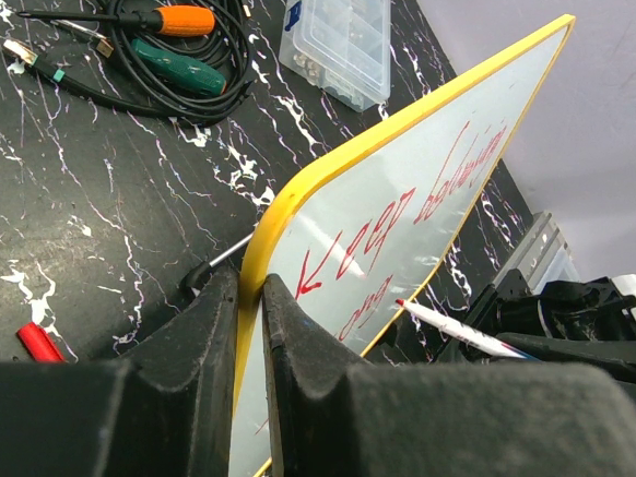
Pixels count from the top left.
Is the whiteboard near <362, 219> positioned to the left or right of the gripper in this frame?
right
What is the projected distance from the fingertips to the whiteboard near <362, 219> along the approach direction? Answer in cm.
3.8 centimeters
